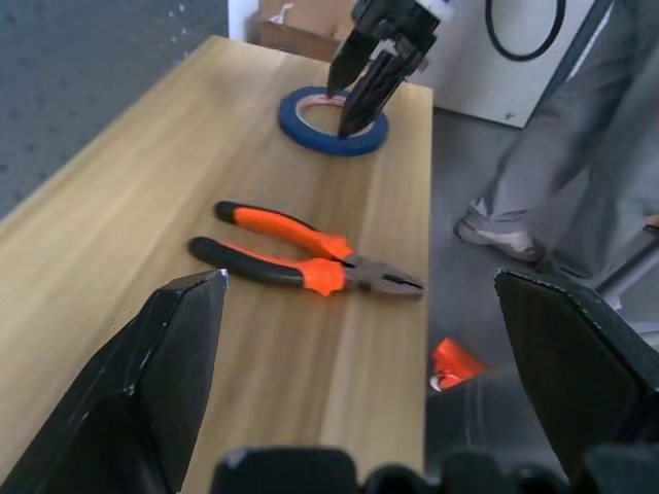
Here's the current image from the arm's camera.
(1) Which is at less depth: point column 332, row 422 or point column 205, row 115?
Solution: Point column 332, row 422.
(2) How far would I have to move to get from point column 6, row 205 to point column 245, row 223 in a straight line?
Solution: 174 mm.
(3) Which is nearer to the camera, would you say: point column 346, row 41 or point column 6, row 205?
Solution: Point column 6, row 205.
